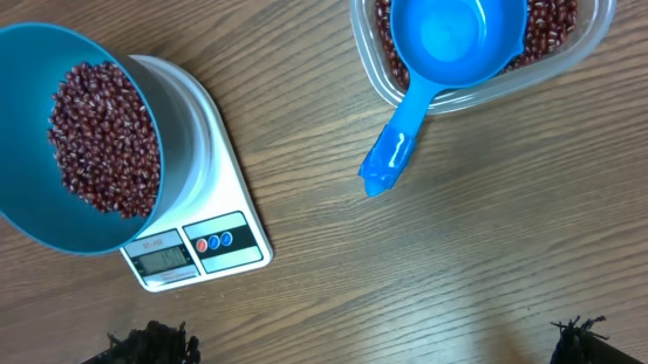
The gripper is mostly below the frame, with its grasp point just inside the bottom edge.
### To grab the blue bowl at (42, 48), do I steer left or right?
Left.

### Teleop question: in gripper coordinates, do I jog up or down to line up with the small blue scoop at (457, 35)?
Up.

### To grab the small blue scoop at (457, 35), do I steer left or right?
Right.

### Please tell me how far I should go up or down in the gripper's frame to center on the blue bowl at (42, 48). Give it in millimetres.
63 millimetres up.

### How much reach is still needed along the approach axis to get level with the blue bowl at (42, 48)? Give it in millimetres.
233 millimetres.

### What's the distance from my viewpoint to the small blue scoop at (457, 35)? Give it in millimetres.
263 millimetres.

